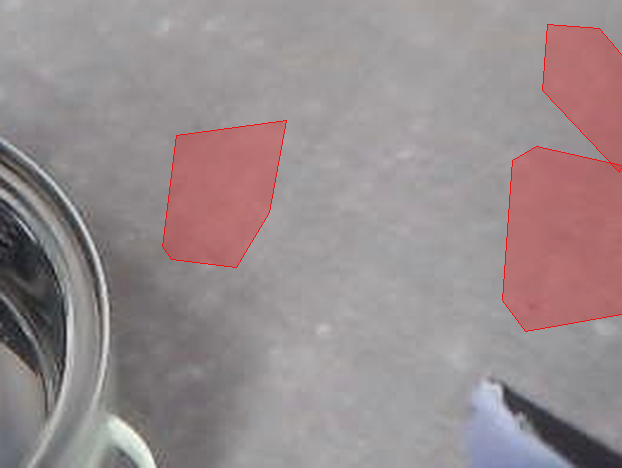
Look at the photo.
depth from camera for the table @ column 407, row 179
roughly 65.8 cm

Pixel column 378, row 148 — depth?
roughly 66.9 cm

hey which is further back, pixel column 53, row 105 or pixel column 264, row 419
pixel column 53, row 105

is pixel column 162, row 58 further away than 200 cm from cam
no

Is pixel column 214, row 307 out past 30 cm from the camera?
yes

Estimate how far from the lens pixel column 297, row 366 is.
roughly 57.6 cm

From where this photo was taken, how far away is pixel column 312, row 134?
roughly 66.7 cm

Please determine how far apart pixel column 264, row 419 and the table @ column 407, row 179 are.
roughly 18.4 cm

